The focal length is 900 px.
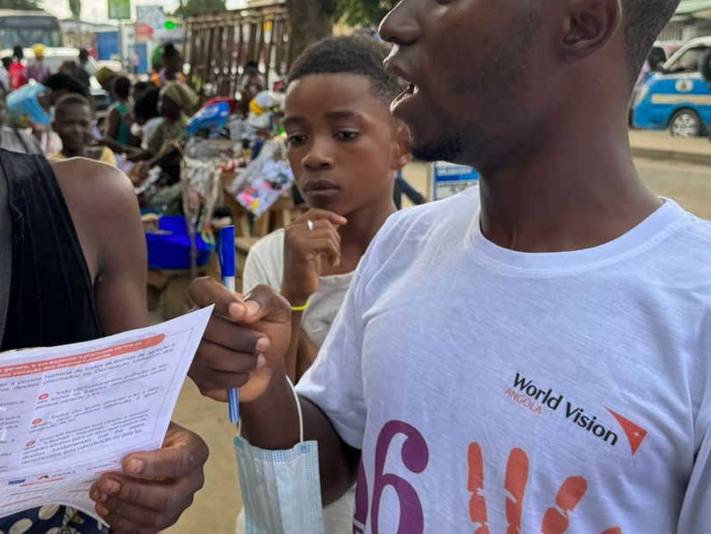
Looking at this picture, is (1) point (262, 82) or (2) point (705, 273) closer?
(2) point (705, 273)

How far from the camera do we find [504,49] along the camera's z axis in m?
1.11

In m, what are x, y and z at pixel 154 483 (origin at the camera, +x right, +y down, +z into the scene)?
(-0.25, 0.27, 1.11)

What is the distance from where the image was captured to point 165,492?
1.11m

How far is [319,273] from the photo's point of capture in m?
2.16

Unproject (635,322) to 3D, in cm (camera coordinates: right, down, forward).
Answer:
(32, 6, 106)

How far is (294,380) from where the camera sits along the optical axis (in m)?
2.27

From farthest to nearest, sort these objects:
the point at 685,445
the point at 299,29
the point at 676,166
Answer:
the point at 676,166, the point at 299,29, the point at 685,445

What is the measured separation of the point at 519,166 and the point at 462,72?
0.47 feet

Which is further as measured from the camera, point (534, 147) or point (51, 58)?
point (51, 58)

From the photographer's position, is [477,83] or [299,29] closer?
[477,83]

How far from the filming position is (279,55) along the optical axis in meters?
13.8

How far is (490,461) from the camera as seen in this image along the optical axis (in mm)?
1111

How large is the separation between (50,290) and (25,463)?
0.30 m

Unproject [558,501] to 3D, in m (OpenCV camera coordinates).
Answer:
(0.24, 0.27, 1.08)

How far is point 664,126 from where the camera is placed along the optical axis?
61.2 ft

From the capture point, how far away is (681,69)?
18290mm

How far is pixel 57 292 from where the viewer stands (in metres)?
1.22

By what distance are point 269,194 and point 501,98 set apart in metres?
4.70

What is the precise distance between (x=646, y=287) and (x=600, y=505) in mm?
257

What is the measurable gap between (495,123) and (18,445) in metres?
0.69

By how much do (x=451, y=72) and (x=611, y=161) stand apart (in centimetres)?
23

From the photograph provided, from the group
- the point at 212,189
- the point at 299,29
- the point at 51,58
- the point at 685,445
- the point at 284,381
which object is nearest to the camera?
the point at 685,445
